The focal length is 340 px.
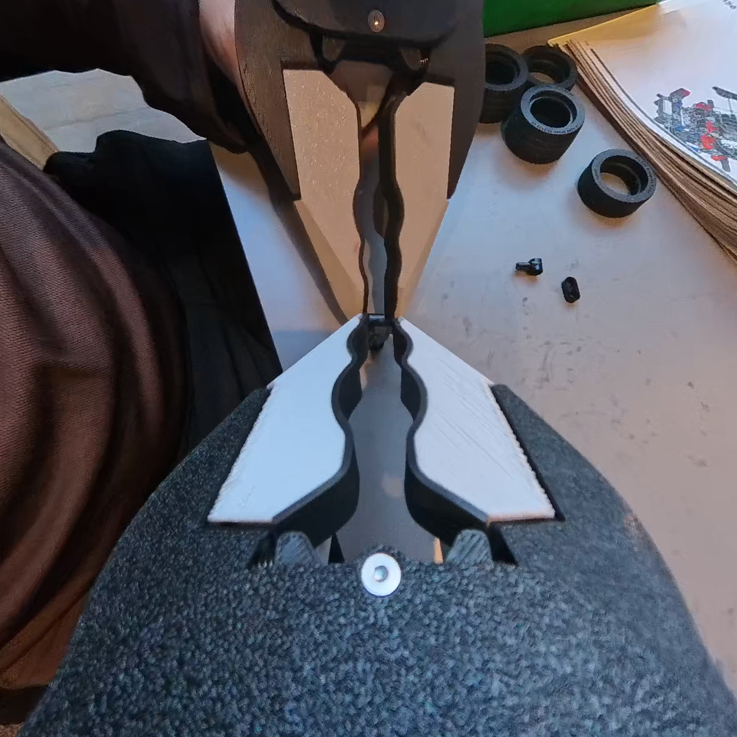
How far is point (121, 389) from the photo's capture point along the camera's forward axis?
0.685ft

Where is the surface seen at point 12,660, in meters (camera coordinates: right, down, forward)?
(-0.215, 0.177, 0.227)

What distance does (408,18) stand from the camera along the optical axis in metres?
0.114

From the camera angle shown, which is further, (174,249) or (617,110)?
(174,249)

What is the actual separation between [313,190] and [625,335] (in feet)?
0.620

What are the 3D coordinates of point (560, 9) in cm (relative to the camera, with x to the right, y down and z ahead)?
(14.6, -27.0, 24.0)

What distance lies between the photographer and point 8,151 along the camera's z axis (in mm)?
211

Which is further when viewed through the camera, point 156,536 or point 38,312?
point 38,312

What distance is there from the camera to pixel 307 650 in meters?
0.046

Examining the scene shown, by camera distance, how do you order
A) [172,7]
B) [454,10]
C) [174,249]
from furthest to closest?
1. [174,249]
2. [172,7]
3. [454,10]

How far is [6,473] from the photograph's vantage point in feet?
0.532

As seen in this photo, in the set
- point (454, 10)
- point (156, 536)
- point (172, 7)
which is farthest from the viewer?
point (172, 7)

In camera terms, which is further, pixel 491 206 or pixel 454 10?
pixel 491 206

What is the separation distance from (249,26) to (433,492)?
150mm

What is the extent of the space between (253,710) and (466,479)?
47mm

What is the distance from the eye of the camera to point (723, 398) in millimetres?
183

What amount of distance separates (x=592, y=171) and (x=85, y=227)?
31.8 cm

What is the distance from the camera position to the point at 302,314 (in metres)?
0.192

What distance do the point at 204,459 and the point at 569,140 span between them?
0.263m

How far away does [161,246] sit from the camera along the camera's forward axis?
29.7 centimetres

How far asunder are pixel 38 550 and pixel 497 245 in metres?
0.293

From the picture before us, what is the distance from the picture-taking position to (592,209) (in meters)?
0.211

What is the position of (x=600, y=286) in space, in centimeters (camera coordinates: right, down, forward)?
(14.2, -5.0, 19.9)
